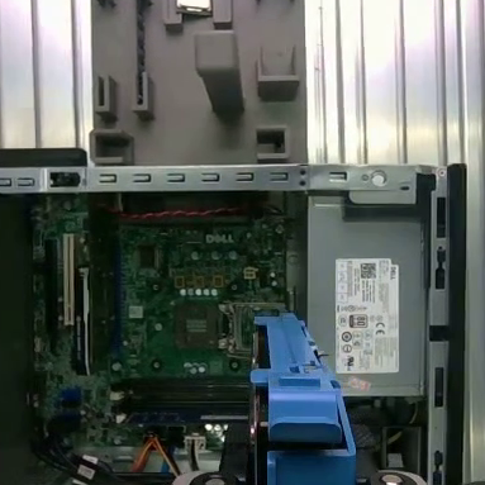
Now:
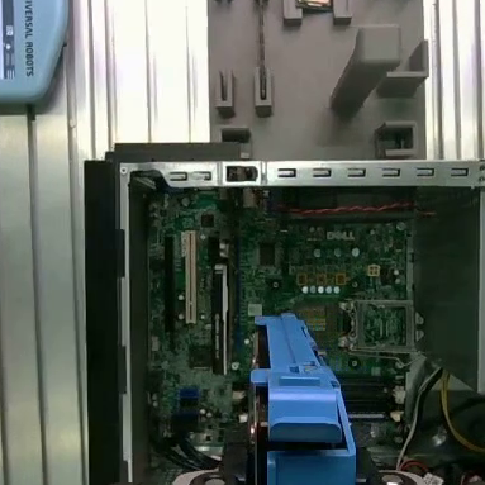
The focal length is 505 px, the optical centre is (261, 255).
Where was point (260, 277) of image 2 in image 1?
[140, 280]
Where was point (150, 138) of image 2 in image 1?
[35, 142]
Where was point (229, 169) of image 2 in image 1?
[53, 175]
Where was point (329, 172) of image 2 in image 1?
[149, 178]
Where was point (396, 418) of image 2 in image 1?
hidden
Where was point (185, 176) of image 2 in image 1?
[9, 182]
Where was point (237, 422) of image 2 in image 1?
[115, 422]
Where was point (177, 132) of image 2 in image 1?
[66, 136]
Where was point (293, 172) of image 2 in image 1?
[113, 178]
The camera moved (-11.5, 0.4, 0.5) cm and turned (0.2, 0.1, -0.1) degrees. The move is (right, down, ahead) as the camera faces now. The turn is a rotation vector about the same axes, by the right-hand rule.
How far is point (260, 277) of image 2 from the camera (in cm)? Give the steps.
Match in image 1: (140, 280)
Lens distortion: small
Without the rotation = (140, 280) rotated by (-0.2, -0.1, 0.1) degrees = (139, 282)
Disparity in x = 139 - 260 = -121 px
Pixels from centre = 139 - 261 = -122 px
Depth = (focal length * move right - pixels from centre * move ahead) / disparity = (505 * (-11.5) - (-122) * 0.5) / (-121) = (-5807.5 - (-61)) / (-121) = -5746.5 / (-121) = 47.5 cm
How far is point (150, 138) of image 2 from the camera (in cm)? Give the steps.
Match in image 1: (35, 142)
Lens distortion: small
Without the rotation = (35, 142) rotated by (-0.2, -0.1, 0.1) degrees = (34, 143)
Disparity in x = 34 - 150 = -116 px
Pixels from centre = 34 - 261 = -227 px
Depth = (focal length * move right - pixels from centre * move ahead) / disparity = (505 * (-11.5) - (-227) * 0.5) / (-116) = (-5807.5 - (-113.5)) / (-116) = -5694 / (-116) = 49.1 cm
